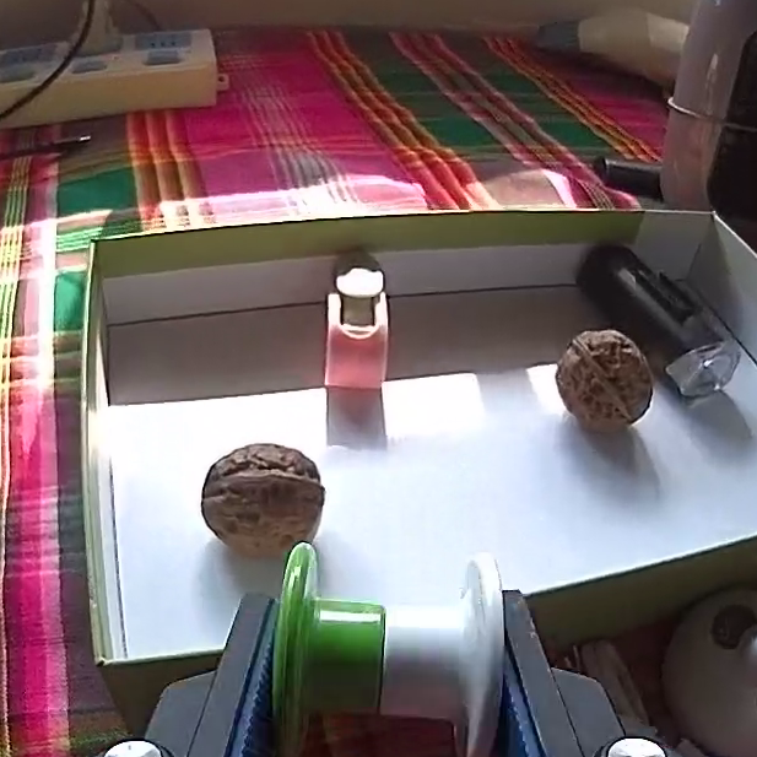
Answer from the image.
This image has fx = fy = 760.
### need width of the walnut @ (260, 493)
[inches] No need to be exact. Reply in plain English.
About 1 in across.

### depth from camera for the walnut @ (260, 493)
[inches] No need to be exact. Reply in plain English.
Depth: 7 in.

